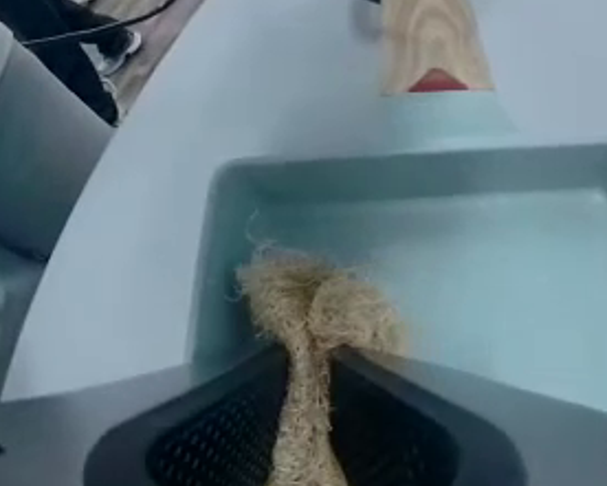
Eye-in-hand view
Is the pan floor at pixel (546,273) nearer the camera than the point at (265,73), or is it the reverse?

the pan floor at pixel (546,273)

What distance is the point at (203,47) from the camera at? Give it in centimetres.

about 18.9 centimetres

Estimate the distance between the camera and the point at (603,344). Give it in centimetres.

about 9.7 centimetres

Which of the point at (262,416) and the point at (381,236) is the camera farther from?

the point at (381,236)

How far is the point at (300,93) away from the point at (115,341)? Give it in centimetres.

about 15.6 centimetres

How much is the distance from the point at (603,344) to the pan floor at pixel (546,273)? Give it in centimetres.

about 3.5 centimetres

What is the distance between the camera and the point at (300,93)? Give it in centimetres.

about 16.0 centimetres

